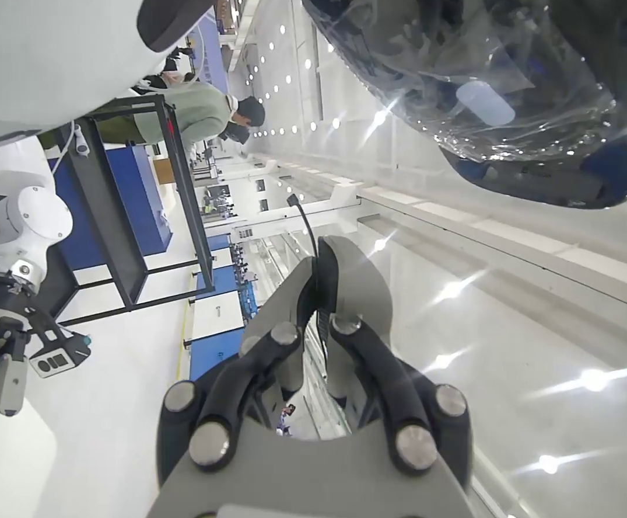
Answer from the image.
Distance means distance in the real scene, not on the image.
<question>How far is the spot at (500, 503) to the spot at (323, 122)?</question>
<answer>Approx. 680.9 centimetres</answer>
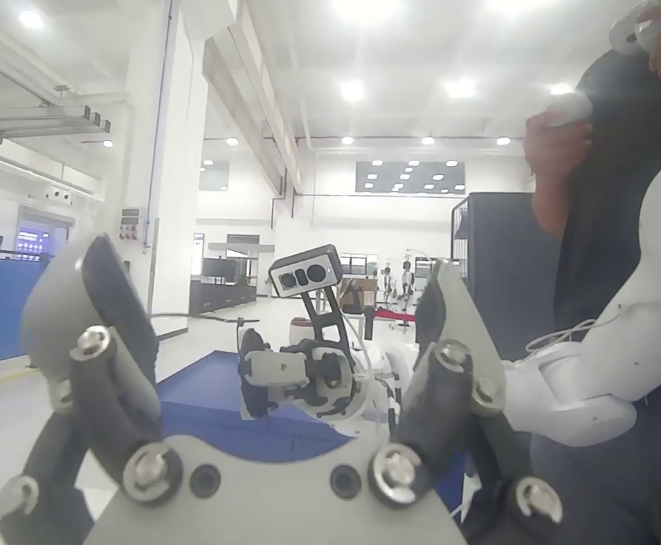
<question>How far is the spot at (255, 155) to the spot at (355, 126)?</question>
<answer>Approx. 230.6 centimetres</answer>
